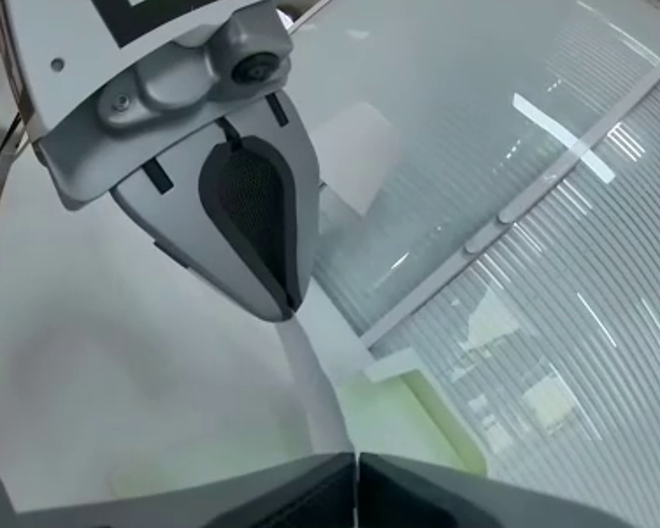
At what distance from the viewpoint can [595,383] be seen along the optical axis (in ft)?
1.076

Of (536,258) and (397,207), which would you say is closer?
(536,258)

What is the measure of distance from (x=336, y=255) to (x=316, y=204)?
48.2 cm

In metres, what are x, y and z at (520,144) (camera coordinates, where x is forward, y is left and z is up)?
(0.470, -0.382, 0.268)

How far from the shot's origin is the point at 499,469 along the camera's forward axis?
38.2 cm

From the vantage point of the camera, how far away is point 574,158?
16.08 inches

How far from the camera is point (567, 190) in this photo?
0.417 meters

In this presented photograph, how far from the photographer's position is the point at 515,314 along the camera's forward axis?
43.7cm

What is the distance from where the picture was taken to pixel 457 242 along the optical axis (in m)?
0.504

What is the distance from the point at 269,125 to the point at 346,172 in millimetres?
339

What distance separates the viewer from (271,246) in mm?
149

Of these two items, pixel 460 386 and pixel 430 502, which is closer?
pixel 430 502

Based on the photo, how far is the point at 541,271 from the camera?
16.72 inches

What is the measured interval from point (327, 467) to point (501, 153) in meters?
0.625

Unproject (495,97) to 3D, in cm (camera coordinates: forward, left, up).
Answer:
(50.8, -35.4, 39.4)

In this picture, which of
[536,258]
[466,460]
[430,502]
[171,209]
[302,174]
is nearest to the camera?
[430,502]

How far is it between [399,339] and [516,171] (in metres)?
0.432

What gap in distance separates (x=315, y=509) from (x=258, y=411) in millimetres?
222

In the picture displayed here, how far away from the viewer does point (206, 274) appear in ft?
0.363

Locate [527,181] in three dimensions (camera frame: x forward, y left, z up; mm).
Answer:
(455, -385, 184)

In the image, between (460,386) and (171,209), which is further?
(460,386)

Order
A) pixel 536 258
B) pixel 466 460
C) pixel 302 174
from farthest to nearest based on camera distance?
1. pixel 536 258
2. pixel 466 460
3. pixel 302 174

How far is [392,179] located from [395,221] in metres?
0.101
